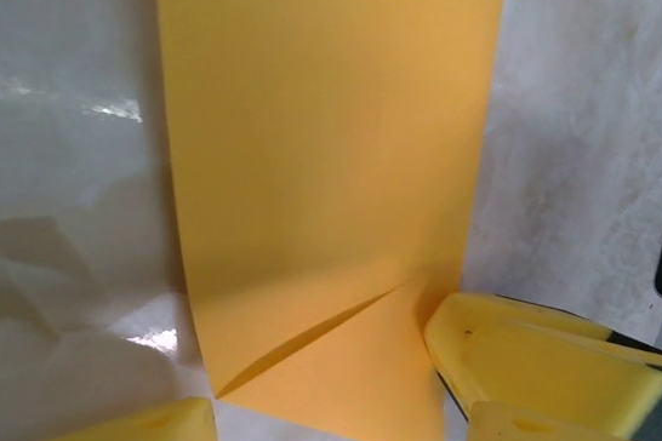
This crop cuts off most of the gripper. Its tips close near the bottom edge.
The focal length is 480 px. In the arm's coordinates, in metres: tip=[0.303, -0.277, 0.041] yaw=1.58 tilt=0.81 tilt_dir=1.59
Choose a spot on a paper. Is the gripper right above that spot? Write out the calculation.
Paper: pixel (326, 75)
Going straight down, the gripper lands at: (271, 370)
Offset right in the picture ≈ 0.018 m
Offset up in the picture ≈ 0.062 m
Picture right, in the arm's axes = (cos(yaw), sin(yaw)) = (cos(1.58), sin(1.58)) = (-0.009, 1.000)
Picture up, in the arm's axes = (-sin(yaw), cos(yaw)) = (-1.000, -0.009)
Move = offset right · picture right + offset up · picture up = 0.018 · (-0.009, 1.000) + 0.062 · (-1.000, -0.009) = (-0.062, 0.017) m
Goal = tip + move = (0.303, -0.277) + (-0.062, 0.017) = (0.241, -0.260) m
Distance to move = √((-0.062)² + 0.017²) = 0.064 m
Lined up (within 0.02 m)? 0.064 ≥ 0.02, so no
